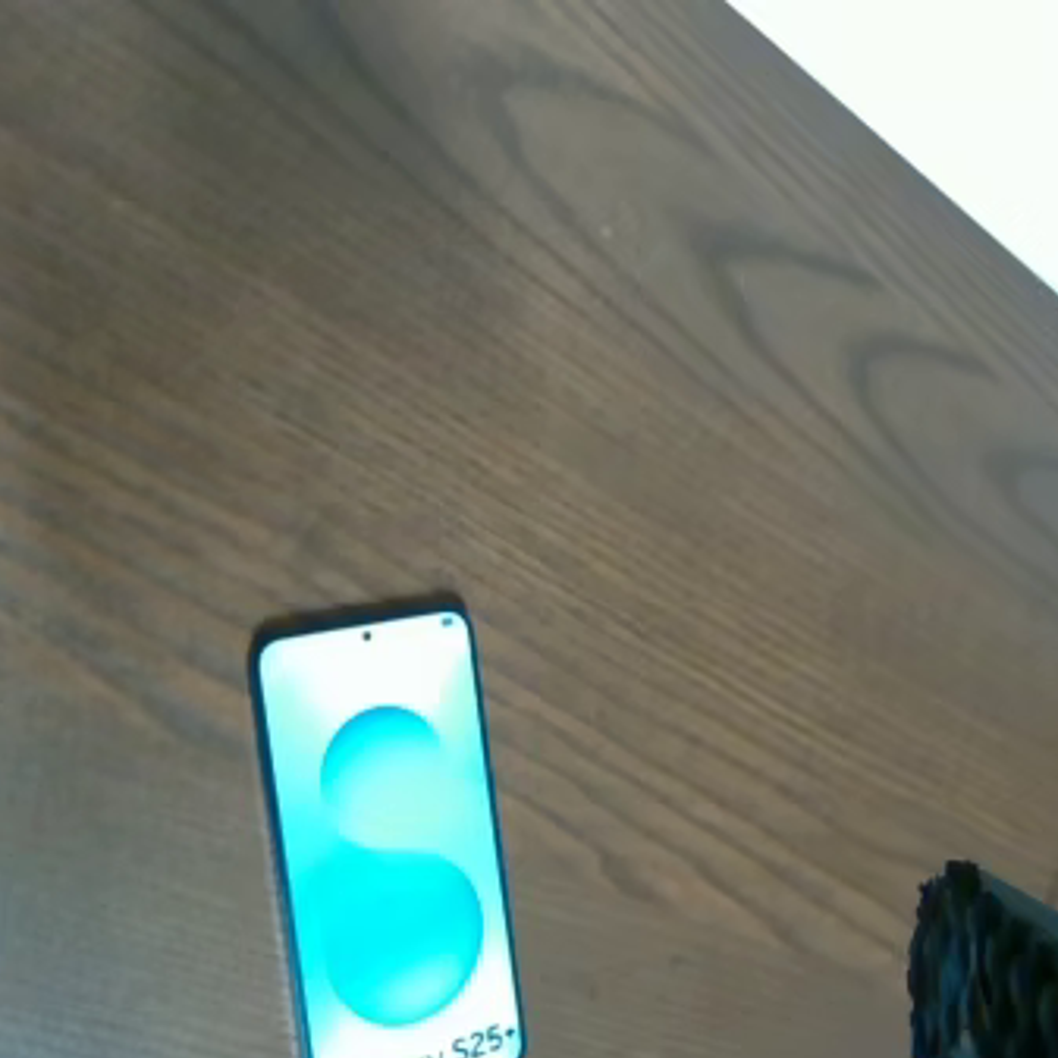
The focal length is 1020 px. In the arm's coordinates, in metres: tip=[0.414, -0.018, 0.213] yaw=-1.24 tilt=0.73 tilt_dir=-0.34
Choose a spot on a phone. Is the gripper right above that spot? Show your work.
Phone: at (365, 679)
Going straight down, the gripper lands at: (64, 743)
Error right in the picture ≈ 0.088 m
Error up in the picture ≈ 0.018 m
Picture right, in the arm's axes = (cos(yaw), sin(yaw)) = (cos(-1.24), sin(-1.24)) = (0.325, -0.946)
Picture up, in the arm's axes = (-sin(yaw), cos(yaw)) = (0.946, 0.325)
Move = error right × picture right + error up × picture up = 0.088 × (0.325, -0.946) + 0.018 × (0.946, 0.325) = (0.046, -0.077) m
Target = tip + move = (0.414, -0.018) + (0.046, -0.077) = (0.460, -0.095) m
Length of the move = √(0.046² + (-0.077)²) = 0.090 m
Lined up (within 0.02 m)? 0.090 ≥ 0.02, so no
